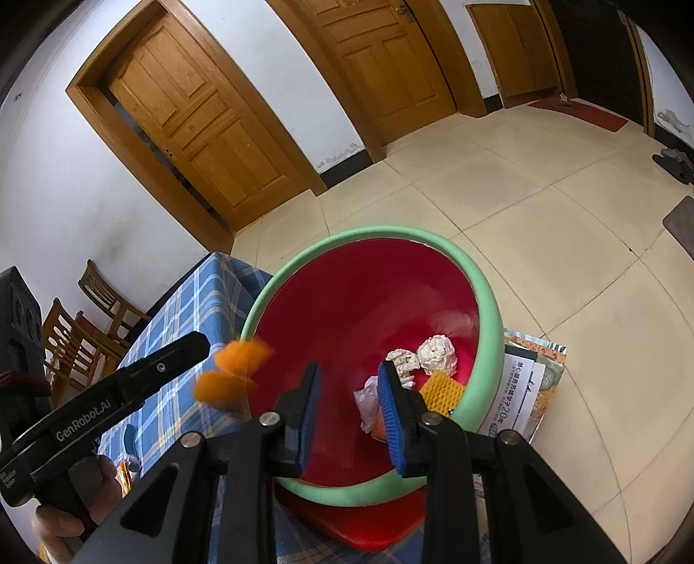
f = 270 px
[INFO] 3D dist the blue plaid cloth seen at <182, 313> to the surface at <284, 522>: 32.0 centimetres.
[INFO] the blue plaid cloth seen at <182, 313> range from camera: 33.8 centimetres.
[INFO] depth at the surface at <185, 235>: 166.6 centimetres.
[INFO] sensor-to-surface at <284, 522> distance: 12.4 centimetres.
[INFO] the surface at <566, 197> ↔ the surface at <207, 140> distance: 215.6 centimetres.
